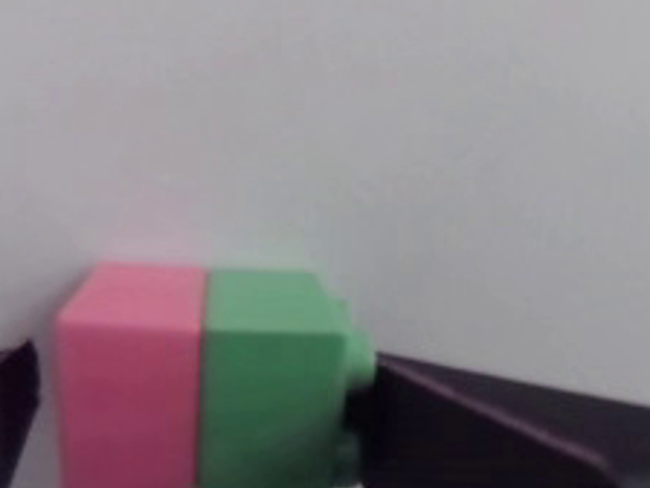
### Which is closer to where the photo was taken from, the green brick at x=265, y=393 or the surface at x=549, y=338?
The green brick at x=265, y=393

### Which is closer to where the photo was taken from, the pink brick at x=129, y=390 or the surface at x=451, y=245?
The pink brick at x=129, y=390

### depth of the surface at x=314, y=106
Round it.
~4 in

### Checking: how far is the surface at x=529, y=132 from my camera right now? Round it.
~5 in

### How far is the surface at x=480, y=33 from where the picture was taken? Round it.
~4 in

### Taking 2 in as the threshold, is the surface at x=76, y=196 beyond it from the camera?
Yes

